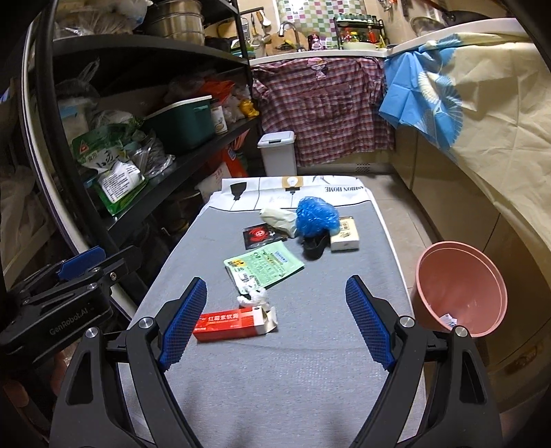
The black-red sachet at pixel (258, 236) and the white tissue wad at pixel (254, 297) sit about 174 millimeters from each other.
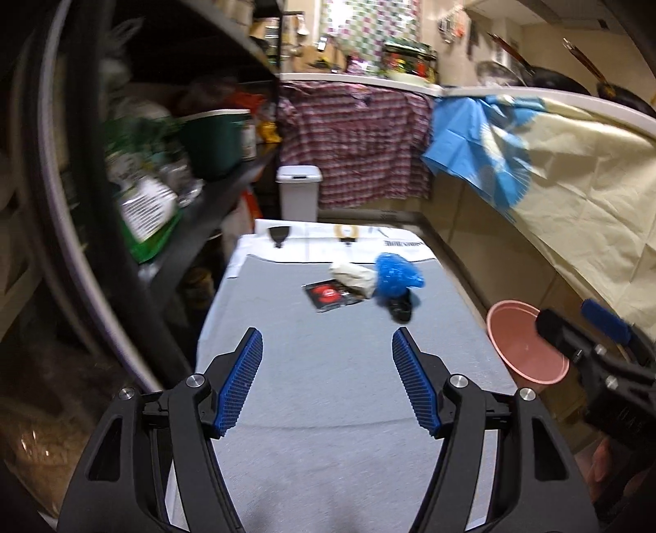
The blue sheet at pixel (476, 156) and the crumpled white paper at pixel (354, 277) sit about 716 millimeters from each other.
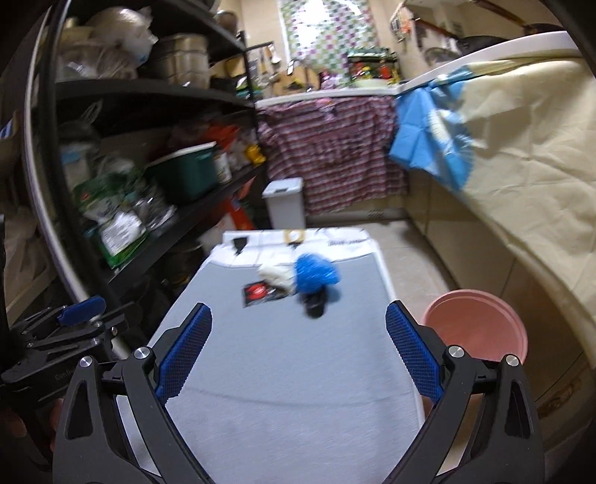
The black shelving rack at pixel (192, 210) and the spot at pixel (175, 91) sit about 350 millimeters from each other.
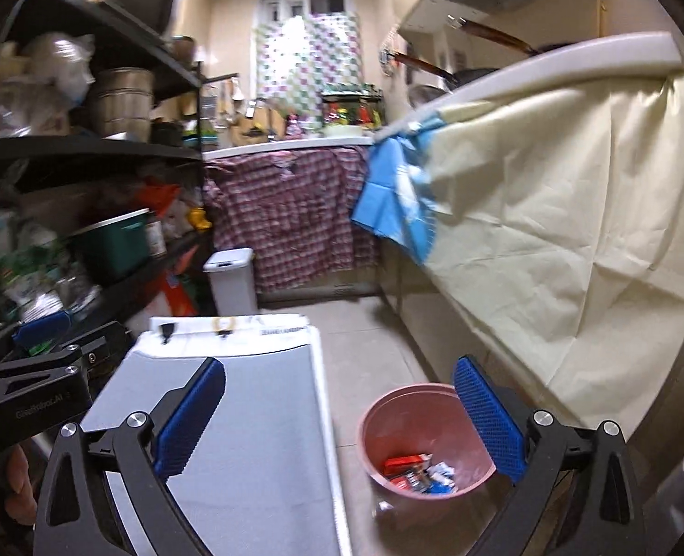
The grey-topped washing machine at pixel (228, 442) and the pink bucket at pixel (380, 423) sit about 277 millimeters from each other.
